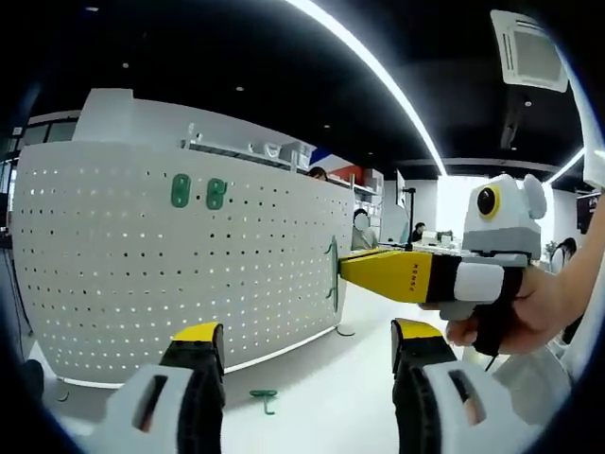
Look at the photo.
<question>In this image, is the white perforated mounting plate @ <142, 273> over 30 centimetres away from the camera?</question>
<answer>No</answer>
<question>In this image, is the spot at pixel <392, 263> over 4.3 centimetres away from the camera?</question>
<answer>Yes</answer>
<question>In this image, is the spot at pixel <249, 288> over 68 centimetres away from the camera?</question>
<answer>No</answer>
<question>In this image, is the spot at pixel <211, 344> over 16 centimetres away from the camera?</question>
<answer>No</answer>
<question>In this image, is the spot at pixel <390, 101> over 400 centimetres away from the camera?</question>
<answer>No</answer>
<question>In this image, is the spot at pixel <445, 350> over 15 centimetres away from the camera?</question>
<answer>No</answer>
